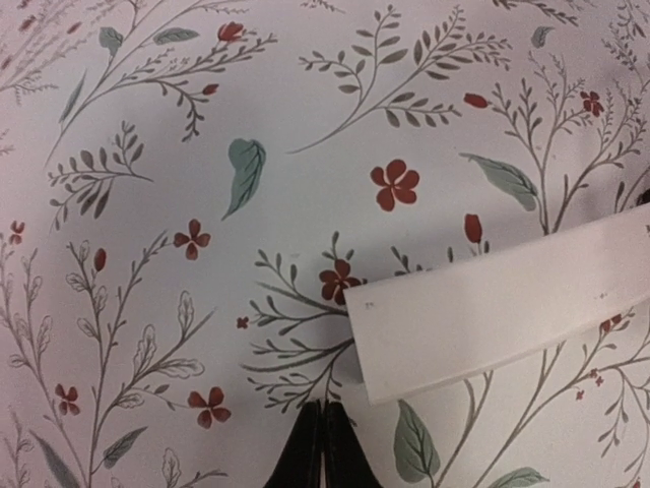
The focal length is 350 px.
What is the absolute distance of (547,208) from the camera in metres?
0.105

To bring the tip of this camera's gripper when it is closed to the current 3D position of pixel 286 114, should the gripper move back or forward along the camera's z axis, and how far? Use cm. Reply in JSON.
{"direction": "forward", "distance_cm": 2.2}

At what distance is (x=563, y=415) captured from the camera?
9.1 cm

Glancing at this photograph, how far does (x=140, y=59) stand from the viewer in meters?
0.124

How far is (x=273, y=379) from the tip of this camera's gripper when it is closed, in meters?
0.019

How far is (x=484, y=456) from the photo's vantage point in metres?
0.091

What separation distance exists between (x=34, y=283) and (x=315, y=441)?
0.125 m

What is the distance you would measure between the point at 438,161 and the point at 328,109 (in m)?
0.041

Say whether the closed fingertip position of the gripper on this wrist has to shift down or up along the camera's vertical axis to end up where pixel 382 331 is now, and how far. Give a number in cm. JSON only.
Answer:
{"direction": "up", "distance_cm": 3.1}

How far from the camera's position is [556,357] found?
95 mm

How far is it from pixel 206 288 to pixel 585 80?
179 millimetres

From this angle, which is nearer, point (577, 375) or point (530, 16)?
point (577, 375)

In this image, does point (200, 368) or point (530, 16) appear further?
point (530, 16)

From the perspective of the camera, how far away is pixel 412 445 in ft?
0.305

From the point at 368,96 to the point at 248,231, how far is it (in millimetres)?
63

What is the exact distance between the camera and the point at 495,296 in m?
0.077

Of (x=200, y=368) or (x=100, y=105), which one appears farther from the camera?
(x=100, y=105)

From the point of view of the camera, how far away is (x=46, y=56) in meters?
0.131

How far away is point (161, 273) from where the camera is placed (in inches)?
4.18

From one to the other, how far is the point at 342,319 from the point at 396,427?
1.51 inches

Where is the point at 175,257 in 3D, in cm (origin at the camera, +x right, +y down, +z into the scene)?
(-4.8, 0.6, 10.7)

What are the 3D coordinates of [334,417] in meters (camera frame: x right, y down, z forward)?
(0.003, 0.046, 0.081)

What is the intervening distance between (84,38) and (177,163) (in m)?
0.108

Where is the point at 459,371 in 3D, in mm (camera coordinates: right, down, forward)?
(33, 31, 74)

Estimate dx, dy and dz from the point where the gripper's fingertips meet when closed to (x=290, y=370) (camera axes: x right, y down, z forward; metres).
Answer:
(-0.010, -0.013, 0.007)
